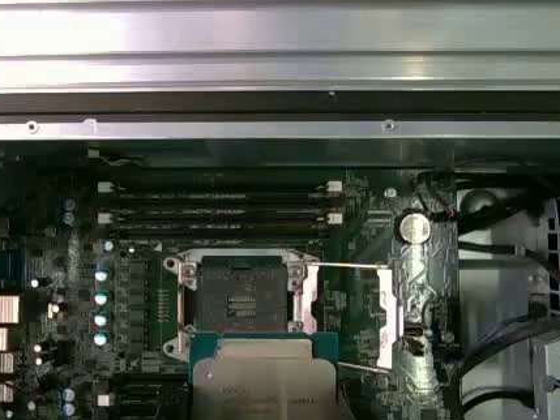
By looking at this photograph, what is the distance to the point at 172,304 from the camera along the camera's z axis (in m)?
0.338

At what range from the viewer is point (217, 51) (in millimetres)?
371

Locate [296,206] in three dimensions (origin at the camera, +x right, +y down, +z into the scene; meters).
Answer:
(0.011, -0.002, 0.345)

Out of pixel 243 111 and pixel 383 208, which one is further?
pixel 383 208

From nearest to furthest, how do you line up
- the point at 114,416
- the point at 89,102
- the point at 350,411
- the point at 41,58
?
1. the point at 350,411
2. the point at 89,102
3. the point at 114,416
4. the point at 41,58

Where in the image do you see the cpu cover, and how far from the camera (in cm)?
(355, 315), 34.7 cm

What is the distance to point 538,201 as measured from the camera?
0.365m

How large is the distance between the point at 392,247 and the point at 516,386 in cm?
12.9

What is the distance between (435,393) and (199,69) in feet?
0.896

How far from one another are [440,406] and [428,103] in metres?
0.227

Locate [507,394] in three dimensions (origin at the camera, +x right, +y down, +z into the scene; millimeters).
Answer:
(149, 122, 356)

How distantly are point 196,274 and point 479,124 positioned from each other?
20.2 centimetres

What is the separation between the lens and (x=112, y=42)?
366mm

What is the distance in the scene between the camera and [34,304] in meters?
0.331

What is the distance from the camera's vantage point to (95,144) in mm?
206

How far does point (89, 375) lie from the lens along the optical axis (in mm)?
332

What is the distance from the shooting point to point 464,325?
36.6 centimetres

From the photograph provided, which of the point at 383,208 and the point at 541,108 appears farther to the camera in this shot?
the point at 383,208
